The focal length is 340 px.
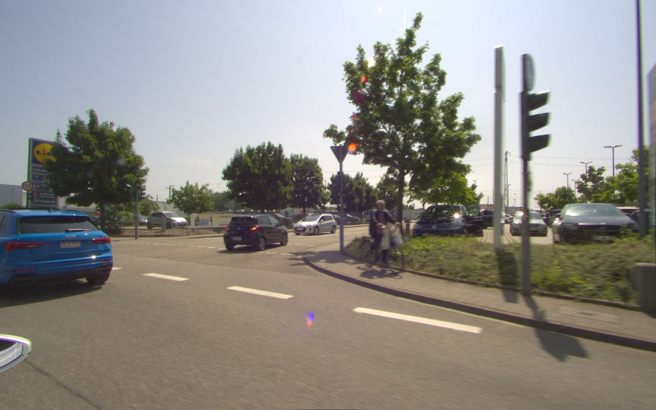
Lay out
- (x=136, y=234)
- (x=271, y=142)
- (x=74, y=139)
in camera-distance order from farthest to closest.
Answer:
(x=271, y=142)
(x=74, y=139)
(x=136, y=234)

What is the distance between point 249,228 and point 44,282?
305 inches

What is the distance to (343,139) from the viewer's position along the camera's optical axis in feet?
52.1

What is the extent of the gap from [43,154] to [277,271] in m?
30.6

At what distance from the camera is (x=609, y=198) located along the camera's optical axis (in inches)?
1146

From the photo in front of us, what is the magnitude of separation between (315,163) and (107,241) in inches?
1404

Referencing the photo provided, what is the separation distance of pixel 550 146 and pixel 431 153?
842 centimetres

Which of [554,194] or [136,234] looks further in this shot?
[554,194]

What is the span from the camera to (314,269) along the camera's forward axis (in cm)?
917

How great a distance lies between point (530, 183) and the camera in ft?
19.2

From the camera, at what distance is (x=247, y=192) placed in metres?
35.9

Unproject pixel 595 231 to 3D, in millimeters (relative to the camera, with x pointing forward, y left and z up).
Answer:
(7632, -6071, -453)

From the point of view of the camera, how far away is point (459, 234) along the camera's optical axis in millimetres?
11420

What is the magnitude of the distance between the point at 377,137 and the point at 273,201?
67.0ft

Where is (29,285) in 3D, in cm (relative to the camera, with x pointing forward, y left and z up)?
(564, 502, -120)

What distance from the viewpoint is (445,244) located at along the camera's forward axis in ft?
29.8

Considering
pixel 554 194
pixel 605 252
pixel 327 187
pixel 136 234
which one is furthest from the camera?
pixel 554 194

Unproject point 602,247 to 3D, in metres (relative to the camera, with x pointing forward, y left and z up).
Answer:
(7.87, -6.42, -0.83)

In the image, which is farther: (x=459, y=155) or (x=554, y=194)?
(x=554, y=194)

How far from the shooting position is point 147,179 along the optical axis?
26.3m

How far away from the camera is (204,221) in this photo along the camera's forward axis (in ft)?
82.2

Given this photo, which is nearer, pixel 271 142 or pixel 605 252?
pixel 605 252

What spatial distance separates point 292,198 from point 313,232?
1457cm
